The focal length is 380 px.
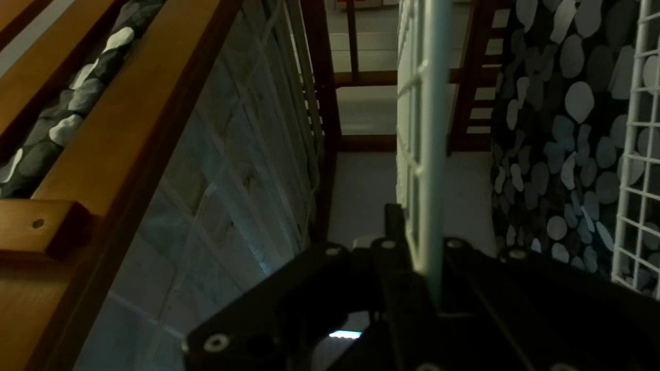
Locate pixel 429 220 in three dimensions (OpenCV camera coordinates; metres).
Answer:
(0.026, 0.009, 0.103)

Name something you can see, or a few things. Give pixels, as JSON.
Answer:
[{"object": "white stand", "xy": [434, 139]}]

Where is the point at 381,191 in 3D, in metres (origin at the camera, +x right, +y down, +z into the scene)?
(0.215, 0.021, 1.675)

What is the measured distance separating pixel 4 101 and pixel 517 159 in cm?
122.1

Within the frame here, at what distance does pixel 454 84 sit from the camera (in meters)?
1.48

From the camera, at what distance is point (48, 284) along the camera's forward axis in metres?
0.30

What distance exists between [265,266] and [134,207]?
57.7 cm

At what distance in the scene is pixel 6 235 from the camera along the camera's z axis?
1.001ft

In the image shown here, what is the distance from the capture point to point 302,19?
4.360 feet

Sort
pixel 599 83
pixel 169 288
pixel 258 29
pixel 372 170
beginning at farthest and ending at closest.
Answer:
1. pixel 372 170
2. pixel 258 29
3. pixel 599 83
4. pixel 169 288

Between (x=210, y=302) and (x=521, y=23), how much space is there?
1137 millimetres

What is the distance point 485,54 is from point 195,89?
1171mm

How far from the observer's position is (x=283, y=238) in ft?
3.52

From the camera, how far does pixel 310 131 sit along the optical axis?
140.7cm

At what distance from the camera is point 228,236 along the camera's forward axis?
69.5cm

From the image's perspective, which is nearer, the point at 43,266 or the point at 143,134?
the point at 43,266

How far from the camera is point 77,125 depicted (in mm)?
415
